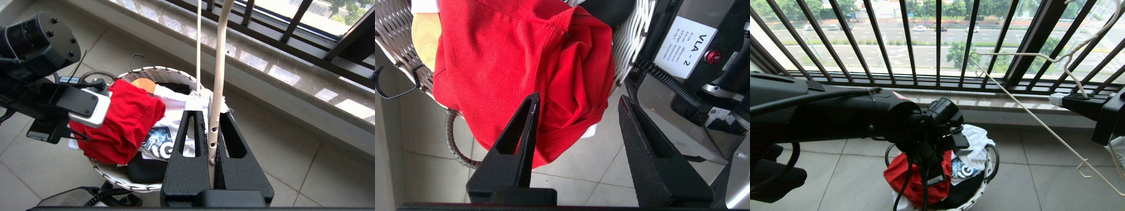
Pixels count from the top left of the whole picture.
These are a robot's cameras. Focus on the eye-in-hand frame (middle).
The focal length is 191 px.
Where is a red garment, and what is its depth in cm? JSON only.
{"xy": [516, 67], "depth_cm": 17.6}
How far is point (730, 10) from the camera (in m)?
0.326
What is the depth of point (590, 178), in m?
0.903
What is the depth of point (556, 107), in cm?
20.6
